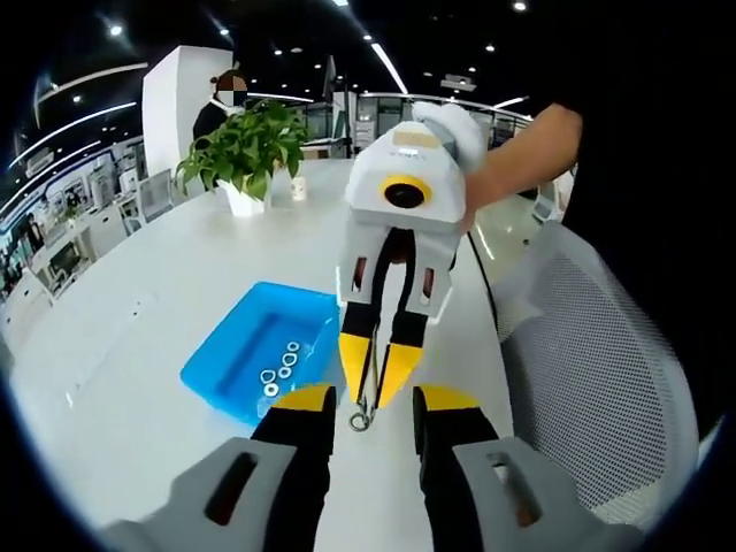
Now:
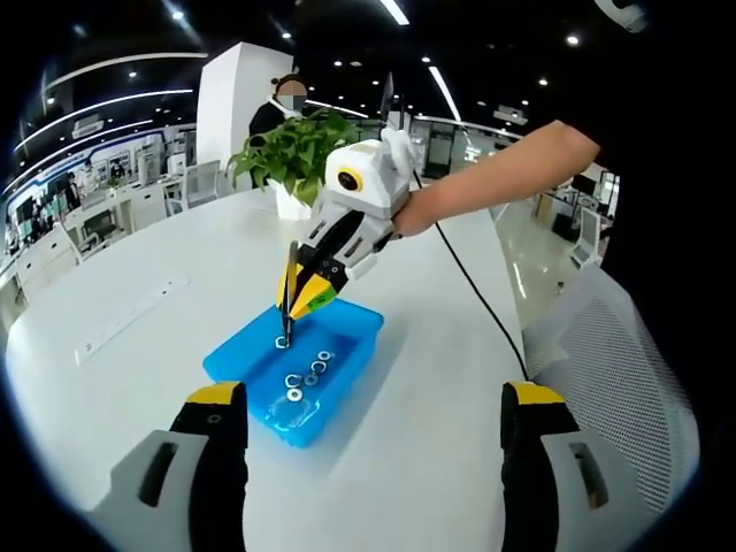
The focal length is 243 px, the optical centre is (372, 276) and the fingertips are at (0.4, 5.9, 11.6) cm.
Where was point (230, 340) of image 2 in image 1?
[202, 348]
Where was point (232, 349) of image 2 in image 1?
[206, 356]
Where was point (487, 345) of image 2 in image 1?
[458, 310]
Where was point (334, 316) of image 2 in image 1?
[294, 305]
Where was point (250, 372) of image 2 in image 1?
[227, 375]
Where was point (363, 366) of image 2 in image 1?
[330, 350]
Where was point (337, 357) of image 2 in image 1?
[306, 345]
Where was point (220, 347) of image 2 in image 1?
[193, 357]
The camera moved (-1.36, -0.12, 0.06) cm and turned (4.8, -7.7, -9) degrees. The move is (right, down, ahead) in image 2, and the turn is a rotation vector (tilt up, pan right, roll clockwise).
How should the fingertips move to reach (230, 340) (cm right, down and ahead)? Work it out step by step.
In image 1: (202, 348)
Lens distortion: too large to triangulate
Depth ≈ 20.8 cm
Right of the camera ≈ -14.2 cm
Down from the camera ≈ 6.5 cm
Offset = (right, down, depth) − fingertips = (-14.2, 6.5, 20.8) − (0.4, 5.9, 11.6) = (-14.6, 0.6, 9.2) cm
Would closing now pinch that exact spot? no
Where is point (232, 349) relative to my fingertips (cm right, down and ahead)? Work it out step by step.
In image 1: (206, 356)
Lens distortion: too large to triangulate
Depth ≈ 21.1 cm
Right of the camera ≈ -14.2 cm
Down from the camera ≈ 7.4 cm
Offset = (right, down, depth) − fingertips = (-14.2, 7.4, 21.1) − (0.4, 5.9, 11.6) = (-14.6, 1.5, 9.5) cm
Would closing now pinch that exact spot? no
